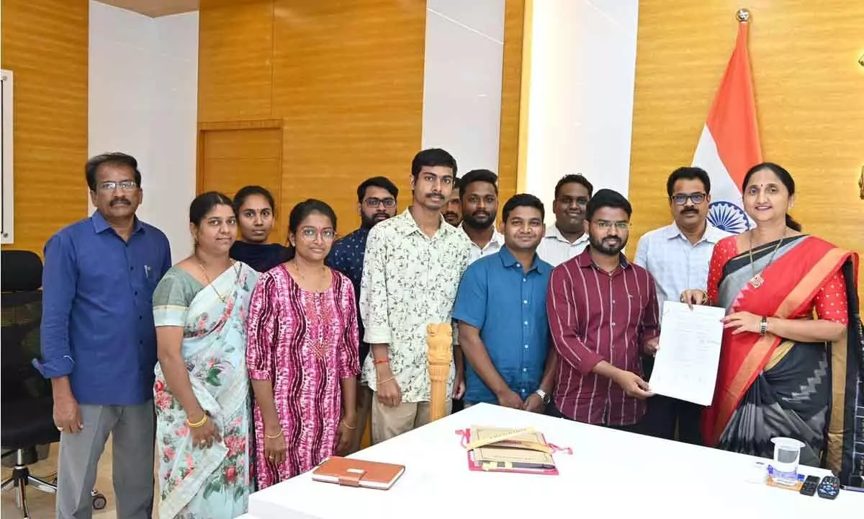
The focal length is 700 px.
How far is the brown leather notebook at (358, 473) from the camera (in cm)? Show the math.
Edges: (316, 467), (399, 478)
True size: about 18.9 cm
Size in pixels = sqrt((399 - 316)^2 + (478 - 467)^2) = 84 px
Depth = focal length * true size / size in pixels = 700 * 18.9 / 84 = 157.5 cm
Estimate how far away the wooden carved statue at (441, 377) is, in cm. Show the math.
Edges: (439, 323), (439, 419)
True size: about 28.2 cm
Size in pixels = 419 - 323 = 96 px
Depth = focal length * true size / size in pixels = 700 * 28.2 / 96 = 205.6 cm
